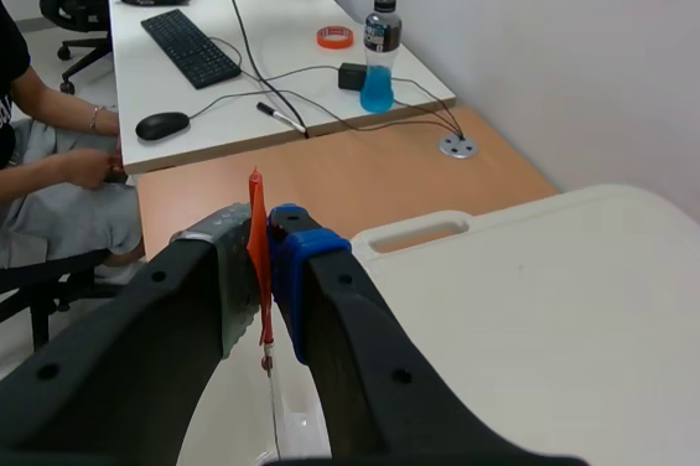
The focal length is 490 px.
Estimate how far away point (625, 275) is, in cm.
44.0
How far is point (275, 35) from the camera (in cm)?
123.0
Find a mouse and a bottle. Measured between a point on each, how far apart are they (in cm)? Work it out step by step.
Mouse: pixel (159, 127), depth ≈ 92.9 cm
Bottle: pixel (384, 25), depth ≈ 86.7 cm
Difference across the image ≈ 45.7 cm
Depth difference = 92.9 - 86.7 = 6.2 cm
Straight-line distance = √(difference across the image² + depth difference²) = √(45.7² + 6.2²) = 46.1 cm
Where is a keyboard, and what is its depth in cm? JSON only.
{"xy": [195, 53], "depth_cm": 113.9}
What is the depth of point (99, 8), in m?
2.094
